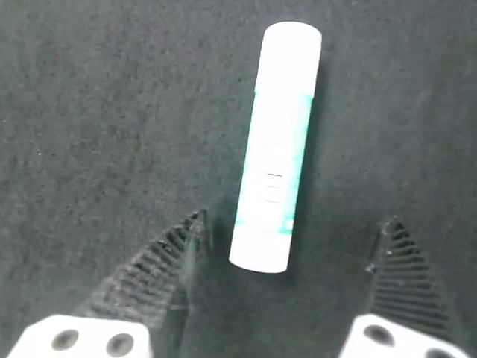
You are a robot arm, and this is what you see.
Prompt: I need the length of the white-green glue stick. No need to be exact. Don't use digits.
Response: ten centimetres

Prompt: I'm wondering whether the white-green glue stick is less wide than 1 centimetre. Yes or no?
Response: no

